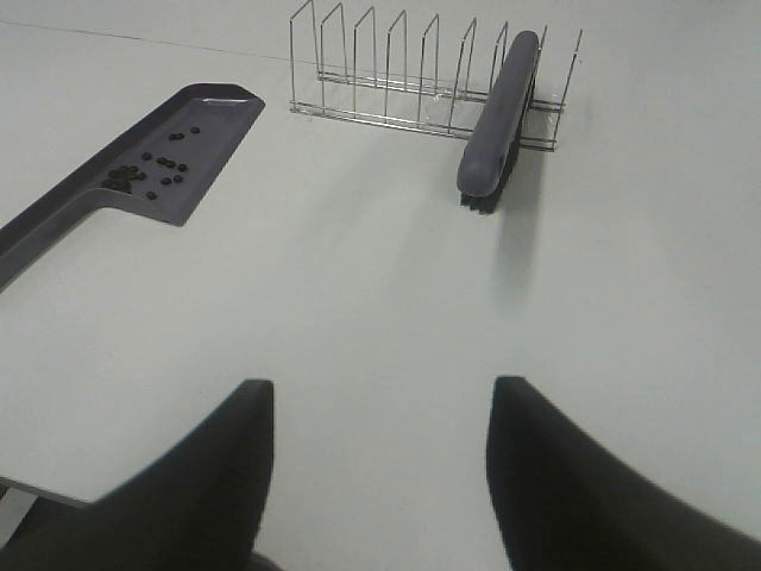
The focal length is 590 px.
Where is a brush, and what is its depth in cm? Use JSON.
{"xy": [497, 113], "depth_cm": 45.5}
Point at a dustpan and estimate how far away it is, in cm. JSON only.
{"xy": [132, 165], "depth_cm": 59.0}
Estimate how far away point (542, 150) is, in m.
0.630
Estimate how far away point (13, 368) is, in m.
0.430
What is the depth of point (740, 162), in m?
0.618
